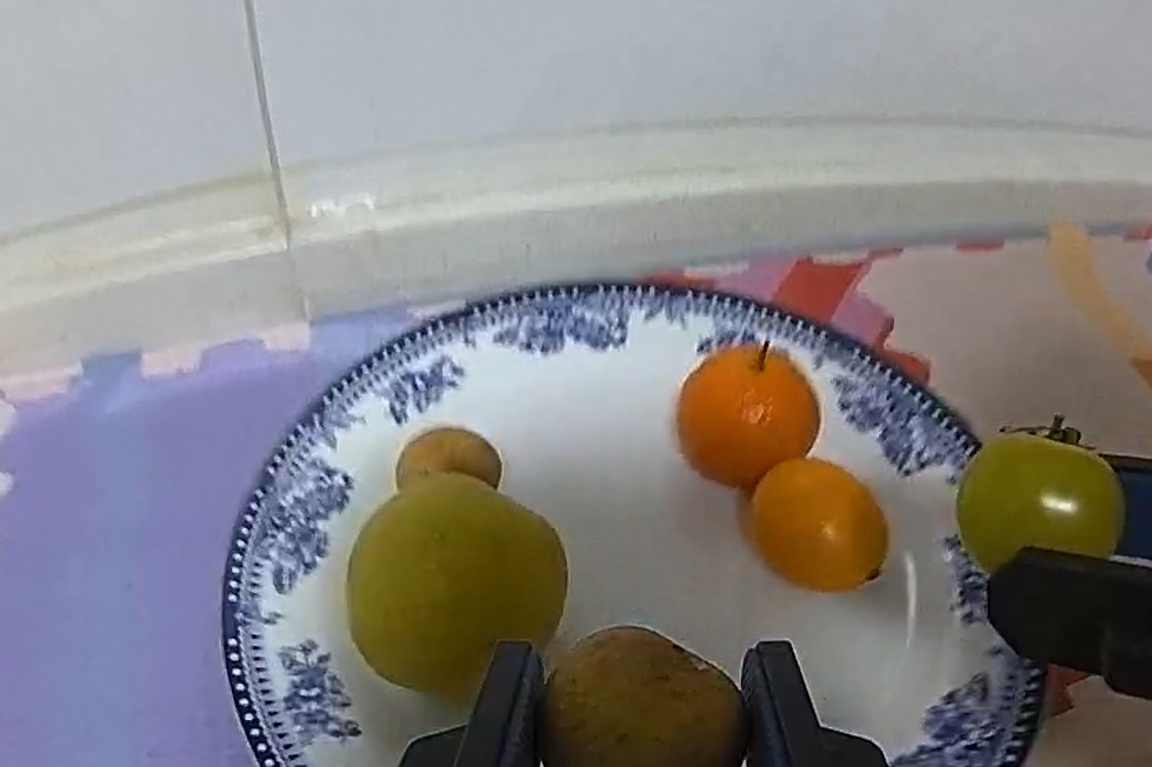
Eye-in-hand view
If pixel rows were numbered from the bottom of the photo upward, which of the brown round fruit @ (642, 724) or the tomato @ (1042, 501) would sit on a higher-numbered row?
the tomato

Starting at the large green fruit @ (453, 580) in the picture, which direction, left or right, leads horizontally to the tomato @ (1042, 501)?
right

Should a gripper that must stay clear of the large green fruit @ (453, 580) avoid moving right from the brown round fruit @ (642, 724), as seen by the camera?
no

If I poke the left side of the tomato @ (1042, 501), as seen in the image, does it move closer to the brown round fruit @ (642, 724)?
no

